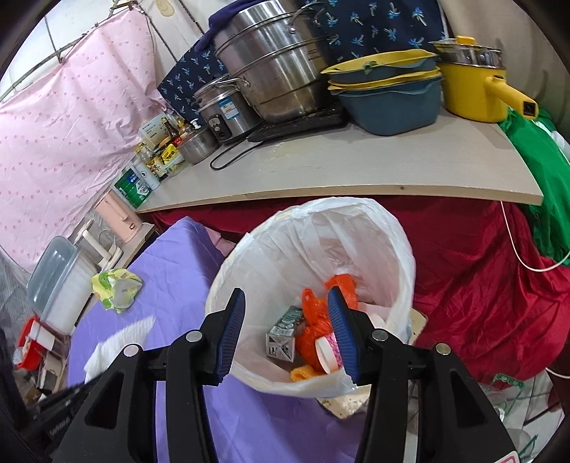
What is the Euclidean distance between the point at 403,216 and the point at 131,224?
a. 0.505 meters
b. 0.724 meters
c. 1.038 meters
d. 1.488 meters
c.
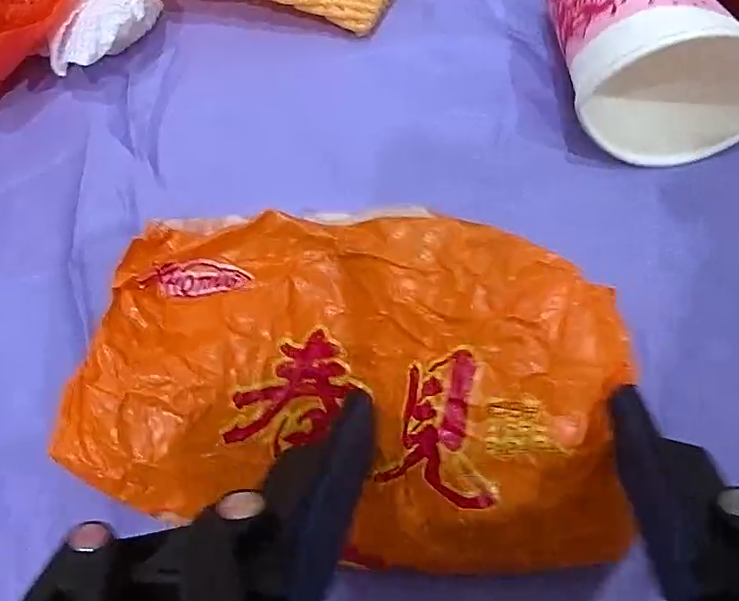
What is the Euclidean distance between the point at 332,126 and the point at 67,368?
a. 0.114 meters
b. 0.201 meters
a.
